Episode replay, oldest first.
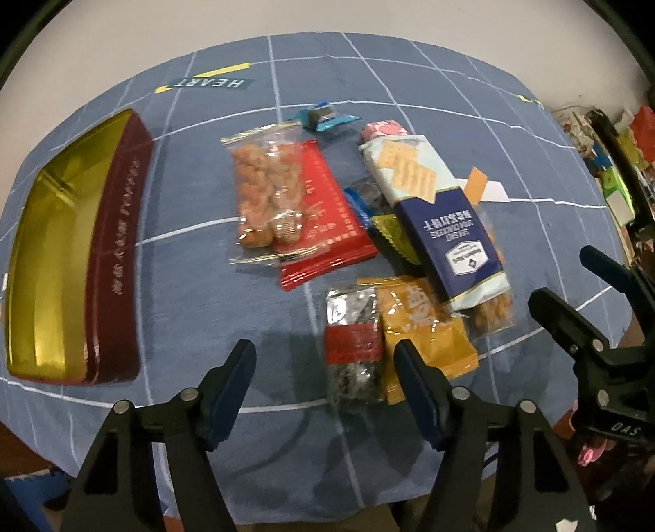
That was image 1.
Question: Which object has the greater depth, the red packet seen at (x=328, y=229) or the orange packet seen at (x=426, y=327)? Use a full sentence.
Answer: In terms of distance to the camera, between the red packet seen at (x=328, y=229) and the orange packet seen at (x=426, y=327) the larger belongs to the red packet.

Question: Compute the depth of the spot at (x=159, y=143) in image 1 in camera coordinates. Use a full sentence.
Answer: The depth of the spot at (x=159, y=143) in image 1 is 18.9 centimeters.

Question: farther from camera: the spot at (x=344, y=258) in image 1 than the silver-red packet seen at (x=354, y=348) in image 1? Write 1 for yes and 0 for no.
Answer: 1

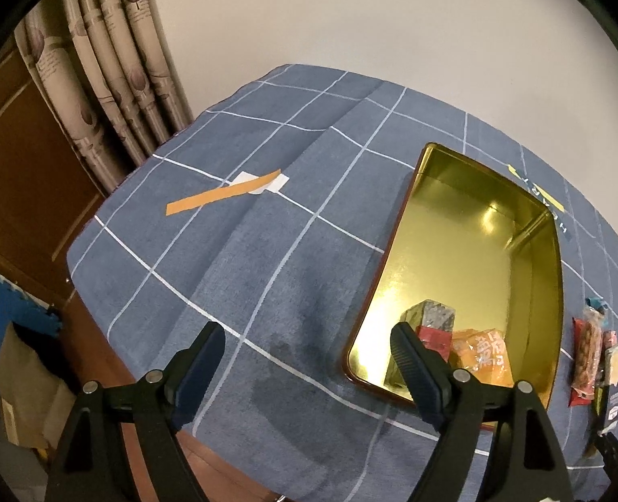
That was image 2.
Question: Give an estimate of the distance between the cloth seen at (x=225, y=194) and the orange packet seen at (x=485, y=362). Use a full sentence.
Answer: The orange packet seen at (x=485, y=362) lies at a distance from the cloth seen at (x=225, y=194) of about 28.8 centimeters.

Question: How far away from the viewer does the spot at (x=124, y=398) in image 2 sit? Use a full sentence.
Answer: The depth of the spot at (x=124, y=398) in image 2 is 5.5 centimeters.

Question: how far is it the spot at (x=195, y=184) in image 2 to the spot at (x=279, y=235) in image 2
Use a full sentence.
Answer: The estimated distance from the spot at (x=279, y=235) in image 2 to the spot at (x=195, y=184) in image 2 is 14.1 centimeters.

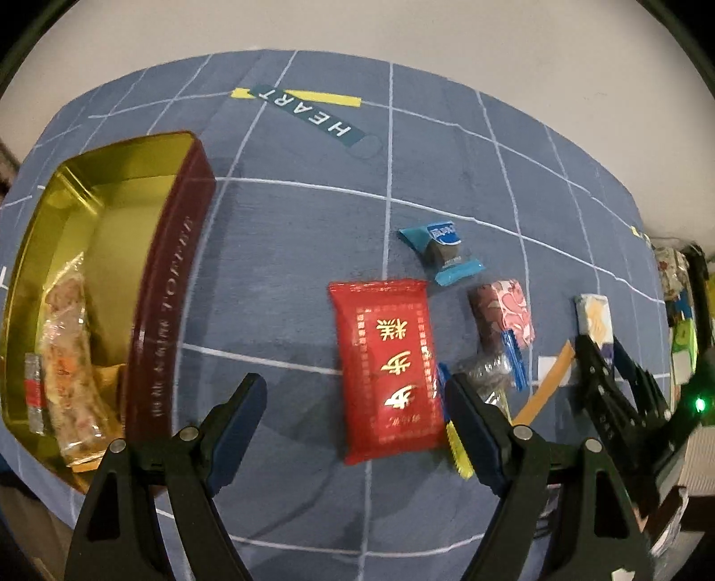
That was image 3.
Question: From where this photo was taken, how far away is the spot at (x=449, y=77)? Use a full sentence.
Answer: Along the camera's viewing axis, the spot at (x=449, y=77) is 26.7 centimeters out.

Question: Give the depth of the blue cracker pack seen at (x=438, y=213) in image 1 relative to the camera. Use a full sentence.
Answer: Looking through the camera, the blue cracker pack seen at (x=438, y=213) in image 1 is about 13.1 centimeters away.

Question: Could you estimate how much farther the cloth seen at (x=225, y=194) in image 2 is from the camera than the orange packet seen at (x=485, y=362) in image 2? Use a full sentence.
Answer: The depth gap between the orange packet seen at (x=485, y=362) in image 2 and the farther cloth seen at (x=225, y=194) in image 2 is 11.7 centimeters.

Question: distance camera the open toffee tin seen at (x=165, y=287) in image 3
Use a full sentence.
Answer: The open toffee tin seen at (x=165, y=287) in image 3 is at a depth of 13.0 centimeters.

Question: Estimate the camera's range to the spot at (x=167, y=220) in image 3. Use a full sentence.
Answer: The distance from the camera to the spot at (x=167, y=220) in image 3 is 12.0 centimeters.

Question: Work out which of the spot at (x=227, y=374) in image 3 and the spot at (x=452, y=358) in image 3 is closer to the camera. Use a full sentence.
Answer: Looking at the spot at (x=227, y=374) in image 3 and the spot at (x=452, y=358) in image 3, the camera sits closer to the spot at (x=227, y=374) in image 3.

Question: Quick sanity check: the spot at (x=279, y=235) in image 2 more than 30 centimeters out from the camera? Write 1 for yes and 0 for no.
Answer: 0

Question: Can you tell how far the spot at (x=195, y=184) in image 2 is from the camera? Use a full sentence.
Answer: The picture puts the spot at (x=195, y=184) in image 2 at a depth of 26.5 centimeters.

